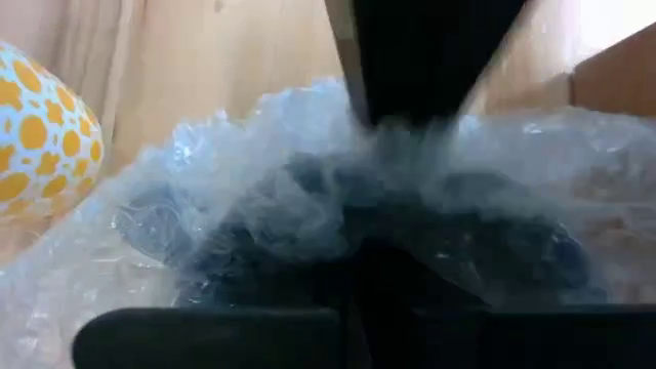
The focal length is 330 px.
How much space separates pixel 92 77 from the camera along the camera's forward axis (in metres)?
0.132

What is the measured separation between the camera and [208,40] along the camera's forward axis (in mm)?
135

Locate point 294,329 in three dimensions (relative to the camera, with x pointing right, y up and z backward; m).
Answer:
(-0.004, -0.015, -0.035)

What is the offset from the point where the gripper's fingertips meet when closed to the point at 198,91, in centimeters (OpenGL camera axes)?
(-6.3, 5.7, -2.5)

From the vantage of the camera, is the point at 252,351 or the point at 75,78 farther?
the point at 75,78

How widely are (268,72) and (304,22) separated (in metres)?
0.026

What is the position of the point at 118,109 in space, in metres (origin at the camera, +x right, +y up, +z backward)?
(-0.085, 0.031, -0.133)

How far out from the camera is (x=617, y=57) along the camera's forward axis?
0.139 meters

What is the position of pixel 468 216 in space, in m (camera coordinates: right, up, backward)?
(0.043, -0.010, -0.103)

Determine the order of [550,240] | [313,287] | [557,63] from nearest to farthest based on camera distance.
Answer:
[313,287] → [550,240] → [557,63]

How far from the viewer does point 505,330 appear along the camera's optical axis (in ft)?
0.118

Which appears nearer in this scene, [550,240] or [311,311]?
[311,311]

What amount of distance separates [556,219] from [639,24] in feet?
0.373

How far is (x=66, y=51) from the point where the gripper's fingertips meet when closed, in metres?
0.139

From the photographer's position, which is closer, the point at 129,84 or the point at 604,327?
the point at 604,327

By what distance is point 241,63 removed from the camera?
0.444ft

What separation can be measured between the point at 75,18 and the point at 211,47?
0.184ft

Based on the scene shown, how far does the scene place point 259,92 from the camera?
0.444 feet

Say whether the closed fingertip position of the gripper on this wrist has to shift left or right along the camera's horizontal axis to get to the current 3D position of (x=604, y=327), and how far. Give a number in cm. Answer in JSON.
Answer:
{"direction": "right", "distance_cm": 2.0}

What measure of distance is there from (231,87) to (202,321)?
0.117 m

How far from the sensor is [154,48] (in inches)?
5.27

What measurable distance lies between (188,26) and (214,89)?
0.094 feet

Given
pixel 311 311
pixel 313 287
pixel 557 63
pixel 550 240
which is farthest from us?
pixel 557 63

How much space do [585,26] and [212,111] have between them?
0.539ft

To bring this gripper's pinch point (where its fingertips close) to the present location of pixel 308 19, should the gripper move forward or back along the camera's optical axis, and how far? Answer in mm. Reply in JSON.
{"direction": "forward", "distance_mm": 28}

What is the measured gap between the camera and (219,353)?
36 mm

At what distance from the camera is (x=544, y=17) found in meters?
0.144
